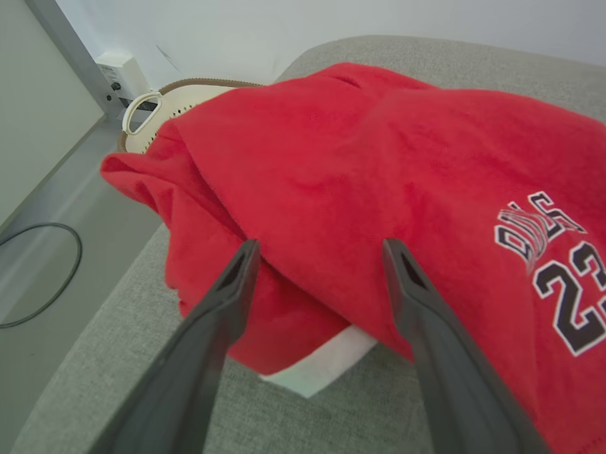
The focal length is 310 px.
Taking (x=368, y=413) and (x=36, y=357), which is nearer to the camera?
(x=368, y=413)

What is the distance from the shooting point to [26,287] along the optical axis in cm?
52.9

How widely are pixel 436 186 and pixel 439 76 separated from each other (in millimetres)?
155

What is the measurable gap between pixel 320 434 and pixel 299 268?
0.06 metres

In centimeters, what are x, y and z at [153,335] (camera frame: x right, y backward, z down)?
(-6.9, -13.9, 5.0)

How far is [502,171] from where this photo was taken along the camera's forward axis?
0.380 feet

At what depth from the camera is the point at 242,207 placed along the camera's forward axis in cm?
11.9

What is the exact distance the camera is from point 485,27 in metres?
0.35

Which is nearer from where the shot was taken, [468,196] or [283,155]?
[468,196]

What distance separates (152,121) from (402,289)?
0.60 m

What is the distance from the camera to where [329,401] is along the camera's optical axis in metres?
0.11

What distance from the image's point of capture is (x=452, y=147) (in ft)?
0.38

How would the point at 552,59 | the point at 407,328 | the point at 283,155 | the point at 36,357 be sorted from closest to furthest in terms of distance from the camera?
1. the point at 407,328
2. the point at 283,155
3. the point at 552,59
4. the point at 36,357

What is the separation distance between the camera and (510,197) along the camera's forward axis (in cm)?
11.2

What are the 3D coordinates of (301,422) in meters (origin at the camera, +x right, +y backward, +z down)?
(-0.001, -0.106, 0.071)

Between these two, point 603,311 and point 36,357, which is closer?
point 603,311

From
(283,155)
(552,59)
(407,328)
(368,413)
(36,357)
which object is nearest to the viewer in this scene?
(407,328)

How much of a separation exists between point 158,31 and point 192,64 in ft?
0.23

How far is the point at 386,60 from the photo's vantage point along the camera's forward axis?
9.91 inches

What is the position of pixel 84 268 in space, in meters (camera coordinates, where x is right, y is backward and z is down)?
(-0.384, -0.537, 0.074)

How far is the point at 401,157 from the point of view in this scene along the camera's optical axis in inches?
4.63

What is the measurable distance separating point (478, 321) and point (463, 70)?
215mm

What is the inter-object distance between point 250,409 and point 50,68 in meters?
0.69
